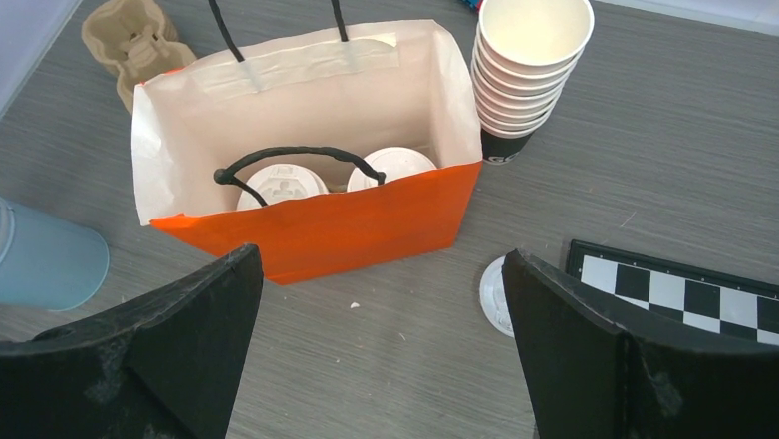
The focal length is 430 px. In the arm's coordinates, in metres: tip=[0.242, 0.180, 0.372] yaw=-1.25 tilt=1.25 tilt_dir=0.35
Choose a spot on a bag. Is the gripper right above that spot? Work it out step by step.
Bag: pixel (368, 94)
Going straight down, the gripper lands at: (413, 339)
Gap right in the picture ≈ -0.028 m
Gap up in the picture ≈ 0.185 m
Picture right, in the arm's axes = (cos(yaw), sin(yaw)) = (cos(-1.25), sin(-1.25)) = (0.315, -0.949)
Picture up, in the arm's axes = (-sin(yaw), cos(yaw)) = (0.949, 0.315)
Move = gap right × picture right + gap up × picture up = -0.028 × (0.315, -0.949) + 0.185 × (0.949, 0.315) = (0.167, 0.085) m
Goal = tip + move = (0.242, 0.180) + (0.167, 0.085) = (0.409, 0.265) m
Distance to move = √(0.167² + 0.085²) = 0.187 m
Lined up (within 0.02 m)? 0.187 ≥ 0.02, so no
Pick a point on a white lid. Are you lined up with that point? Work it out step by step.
White lid: pixel (282, 182)
Going straight down, the gripper lands at: (413, 339)
Gap right in the picture ≈ -0.116 m
Gap up in the picture ≈ 0.131 m
Picture right, in the arm's axes = (cos(yaw), sin(yaw)) = (cos(-1.25), sin(-1.25)) = (0.315, -0.949)
Picture up, in the arm's axes = (-sin(yaw), cos(yaw)) = (0.949, 0.315)
Move = gap right × picture right + gap up × picture up = -0.116 × (0.315, -0.949) + 0.131 × (0.949, 0.315) = (0.088, 0.151) m
Goal = tip + move = (0.242, 0.180) + (0.088, 0.151) = (0.330, 0.331) m
Distance to move = √(0.088² + 0.151²) = 0.175 m
Lined up (within 0.02 m)? 0.175 ≥ 0.02, so no
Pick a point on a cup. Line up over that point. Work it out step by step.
Cup: pixel (537, 15)
Going straight down, the gripper lands at: (413, 339)
Gap right in the picture ≈ 0.116 m
Gap up in the picture ≈ 0.240 m
Picture right, in the arm's axes = (cos(yaw), sin(yaw)) = (cos(-1.25), sin(-1.25)) = (0.315, -0.949)
Picture up, in the arm's axes = (-sin(yaw), cos(yaw)) = (0.949, 0.315)
Move = gap right × picture right + gap up × picture up = 0.116 × (0.315, -0.949) + 0.240 × (0.949, 0.315) = (0.264, -0.034) m
Goal = tip + move = (0.242, 0.180) + (0.264, -0.034) = (0.506, 0.146) m
Distance to move = √(0.264² + (-0.034)²) = 0.266 m
Already lined up (within 0.02 m)? 0.266 ≥ 0.02, so no
